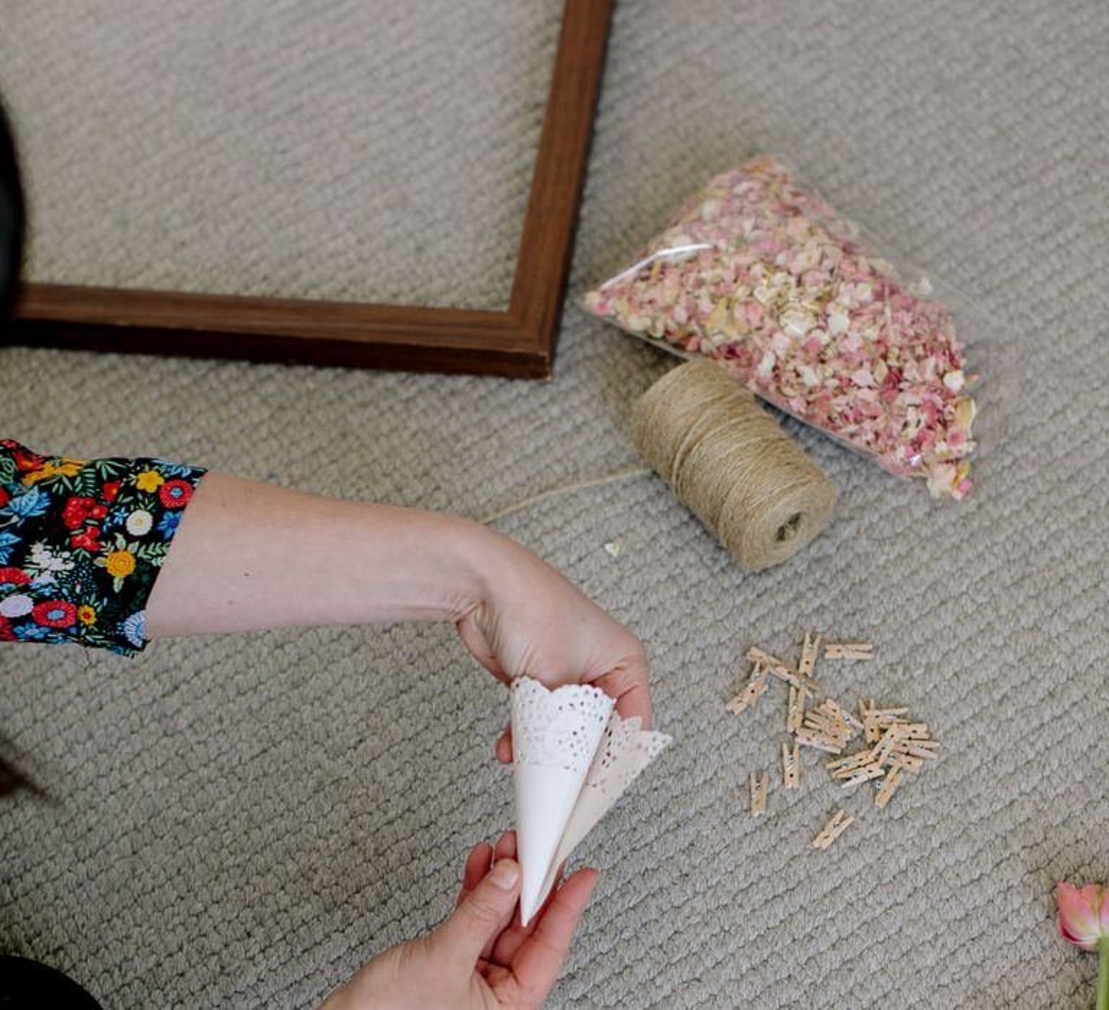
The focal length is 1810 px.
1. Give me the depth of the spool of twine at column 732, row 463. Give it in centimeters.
Around 110.5 cm.
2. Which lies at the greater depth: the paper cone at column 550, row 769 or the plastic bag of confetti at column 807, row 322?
The plastic bag of confetti is more distant.
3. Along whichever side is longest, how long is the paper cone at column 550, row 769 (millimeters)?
128 mm, roughly.
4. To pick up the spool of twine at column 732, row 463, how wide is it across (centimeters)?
roughly 7.6 cm
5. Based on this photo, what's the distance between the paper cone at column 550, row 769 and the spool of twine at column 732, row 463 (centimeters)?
It comes to 24.7 cm.
